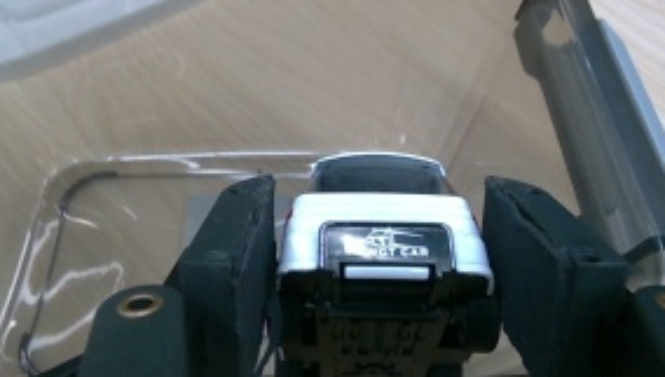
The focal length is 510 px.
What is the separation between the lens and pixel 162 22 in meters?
0.32

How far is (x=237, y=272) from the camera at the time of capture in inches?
2.83

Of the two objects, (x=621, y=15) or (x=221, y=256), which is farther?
(x=621, y=15)

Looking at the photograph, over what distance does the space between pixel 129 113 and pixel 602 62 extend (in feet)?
0.78

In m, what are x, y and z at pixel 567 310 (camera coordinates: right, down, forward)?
(0.033, 0.017, 0.071)

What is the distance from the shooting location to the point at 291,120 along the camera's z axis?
283mm

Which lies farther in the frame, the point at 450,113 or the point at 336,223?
the point at 450,113

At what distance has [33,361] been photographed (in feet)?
0.70

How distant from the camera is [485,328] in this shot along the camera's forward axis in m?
0.09

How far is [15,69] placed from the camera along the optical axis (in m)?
0.29

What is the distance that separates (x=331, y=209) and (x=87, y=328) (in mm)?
173

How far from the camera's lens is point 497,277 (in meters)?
0.09

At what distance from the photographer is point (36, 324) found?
0.725 ft

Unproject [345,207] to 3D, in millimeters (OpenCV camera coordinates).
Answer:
(2, 4, 97)

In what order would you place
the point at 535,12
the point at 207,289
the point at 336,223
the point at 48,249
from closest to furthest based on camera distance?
the point at 207,289 < the point at 336,223 < the point at 535,12 < the point at 48,249

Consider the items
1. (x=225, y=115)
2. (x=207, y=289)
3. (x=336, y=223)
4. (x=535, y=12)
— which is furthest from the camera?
(x=225, y=115)

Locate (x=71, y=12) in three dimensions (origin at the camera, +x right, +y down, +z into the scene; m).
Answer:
(-0.159, -0.107, 0.308)

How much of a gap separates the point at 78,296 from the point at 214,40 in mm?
167

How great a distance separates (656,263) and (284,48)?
0.26 metres

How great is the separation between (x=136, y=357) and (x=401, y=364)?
5.2cm

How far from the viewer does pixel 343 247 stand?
0.09 metres

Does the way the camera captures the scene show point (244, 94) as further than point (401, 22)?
No

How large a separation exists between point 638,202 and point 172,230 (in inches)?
7.79
